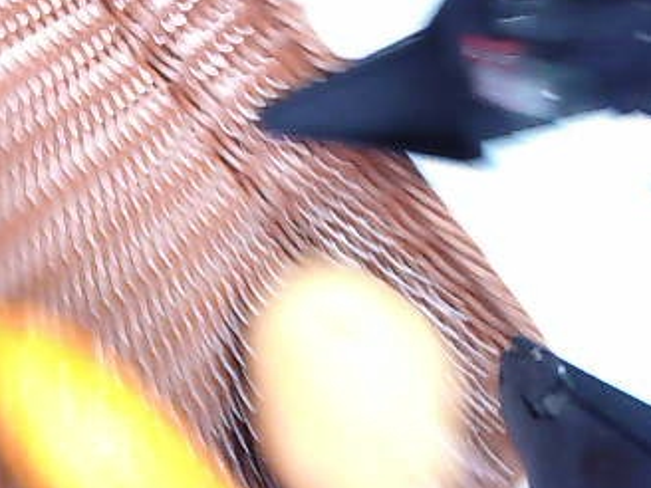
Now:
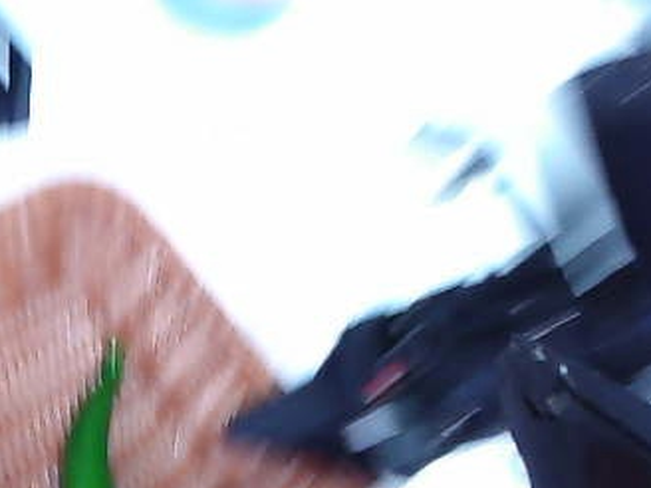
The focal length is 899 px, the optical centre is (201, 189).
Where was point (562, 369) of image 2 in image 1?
on the gripper
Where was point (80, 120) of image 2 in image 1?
out of view
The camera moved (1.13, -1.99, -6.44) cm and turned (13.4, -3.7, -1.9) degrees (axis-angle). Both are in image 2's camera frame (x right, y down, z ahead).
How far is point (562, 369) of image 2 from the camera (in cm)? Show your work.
Same point in image 1: it moves with the camera, so can't triangulate
Depth ≈ 10.5 cm
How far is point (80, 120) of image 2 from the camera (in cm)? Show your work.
Same point in image 1: out of view, so can't triangulate
Depth ≈ 69.9 cm
